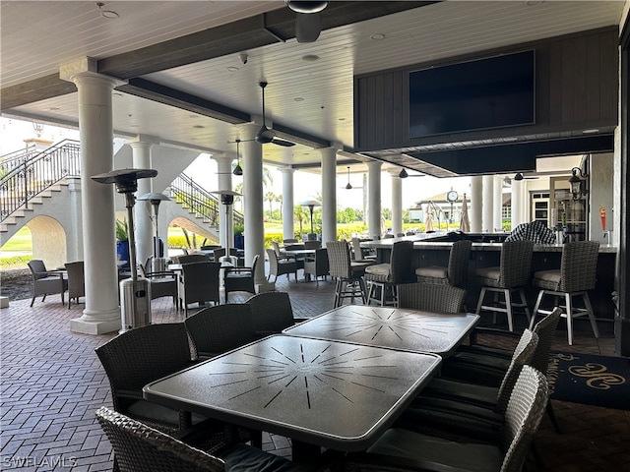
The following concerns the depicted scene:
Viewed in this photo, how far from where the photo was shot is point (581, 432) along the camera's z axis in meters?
2.89

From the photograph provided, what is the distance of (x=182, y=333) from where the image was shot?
255cm

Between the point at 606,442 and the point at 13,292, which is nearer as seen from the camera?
the point at 606,442

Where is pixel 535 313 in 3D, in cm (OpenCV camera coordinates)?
(244, 86, 498)

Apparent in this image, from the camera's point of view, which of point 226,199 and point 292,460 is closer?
point 292,460

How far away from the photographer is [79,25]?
4488 mm

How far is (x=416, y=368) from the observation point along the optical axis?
205 cm

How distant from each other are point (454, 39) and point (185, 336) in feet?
14.3

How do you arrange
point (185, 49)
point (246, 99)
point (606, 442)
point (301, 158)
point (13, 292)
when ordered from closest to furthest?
point (606, 442) → point (185, 49) → point (246, 99) → point (13, 292) → point (301, 158)

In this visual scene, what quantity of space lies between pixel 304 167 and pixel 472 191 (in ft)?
18.5

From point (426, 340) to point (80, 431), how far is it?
2.38 m

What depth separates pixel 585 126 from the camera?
493 cm

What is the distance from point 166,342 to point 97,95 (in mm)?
4317

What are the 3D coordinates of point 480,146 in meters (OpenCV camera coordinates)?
(2.29, -1.24, 6.20)

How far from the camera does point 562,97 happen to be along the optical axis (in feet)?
16.5

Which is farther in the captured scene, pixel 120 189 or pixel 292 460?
pixel 120 189

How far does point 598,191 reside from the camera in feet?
28.5

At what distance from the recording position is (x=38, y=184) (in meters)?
11.7

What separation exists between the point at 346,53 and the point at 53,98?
499cm

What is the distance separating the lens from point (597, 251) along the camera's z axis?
15.8 feet

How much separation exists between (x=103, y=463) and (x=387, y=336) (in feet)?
5.93

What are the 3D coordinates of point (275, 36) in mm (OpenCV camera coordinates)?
(-383, -1914, 4312)

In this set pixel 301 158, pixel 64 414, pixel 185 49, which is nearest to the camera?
pixel 64 414
